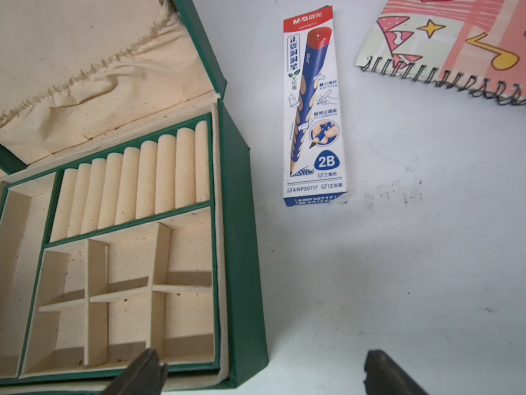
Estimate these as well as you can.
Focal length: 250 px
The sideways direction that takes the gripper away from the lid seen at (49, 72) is right.
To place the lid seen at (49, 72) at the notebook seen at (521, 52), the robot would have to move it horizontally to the right in the image.
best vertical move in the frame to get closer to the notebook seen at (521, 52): up
